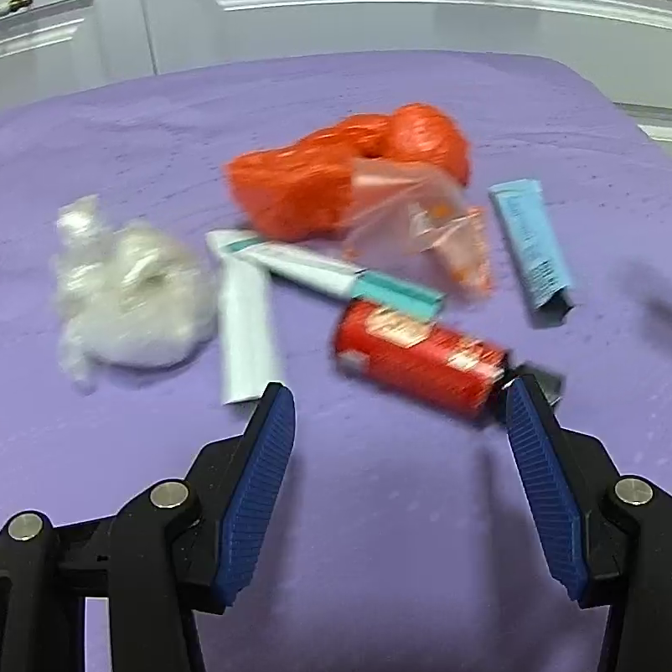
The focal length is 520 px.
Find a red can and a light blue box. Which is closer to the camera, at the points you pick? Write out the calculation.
Red can: at (418, 358), depth ≈ 14.8 cm
Light blue box: at (535, 240), depth ≈ 19.2 cm
Comparison: 14.8 < 19.2
Answer: red can
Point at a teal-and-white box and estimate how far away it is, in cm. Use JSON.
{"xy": [334, 278], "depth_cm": 18.4}
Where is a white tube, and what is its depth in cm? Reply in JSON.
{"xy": [246, 337], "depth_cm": 16.4}
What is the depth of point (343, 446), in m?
0.15
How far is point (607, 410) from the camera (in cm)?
15.3
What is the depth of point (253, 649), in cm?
10.0
